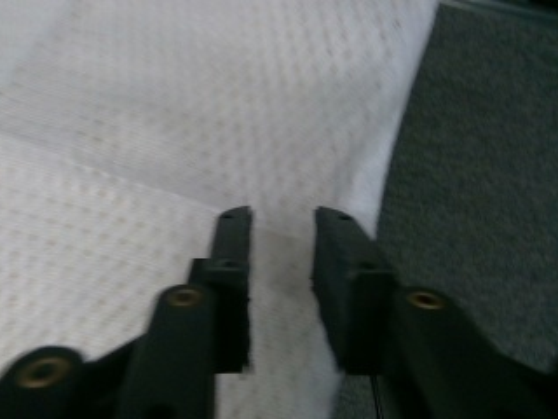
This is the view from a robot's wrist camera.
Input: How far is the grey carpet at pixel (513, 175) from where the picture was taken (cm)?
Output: The camera is 74.8 cm from the grey carpet at pixel (513, 175).
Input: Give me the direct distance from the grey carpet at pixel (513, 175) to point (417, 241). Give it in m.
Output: Just about 0.233 m.
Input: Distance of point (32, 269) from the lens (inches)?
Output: Somewhere near 5.3 in.
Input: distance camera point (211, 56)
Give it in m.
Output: Looks like 0.172 m.
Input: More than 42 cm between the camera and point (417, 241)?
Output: yes
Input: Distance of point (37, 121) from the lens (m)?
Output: I'd estimate 0.155 m.
